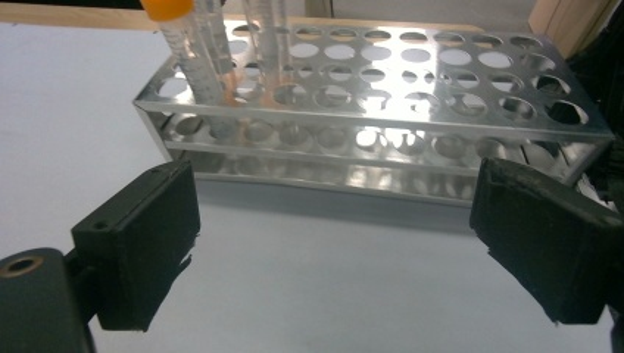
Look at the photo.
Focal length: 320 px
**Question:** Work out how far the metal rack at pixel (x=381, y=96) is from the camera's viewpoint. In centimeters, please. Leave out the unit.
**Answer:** 17.1

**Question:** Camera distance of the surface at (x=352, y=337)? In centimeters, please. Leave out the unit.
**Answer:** 16.4

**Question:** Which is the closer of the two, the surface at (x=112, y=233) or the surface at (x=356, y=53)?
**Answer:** surface at (x=112, y=233)

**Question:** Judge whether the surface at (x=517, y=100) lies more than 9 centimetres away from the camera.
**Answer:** yes

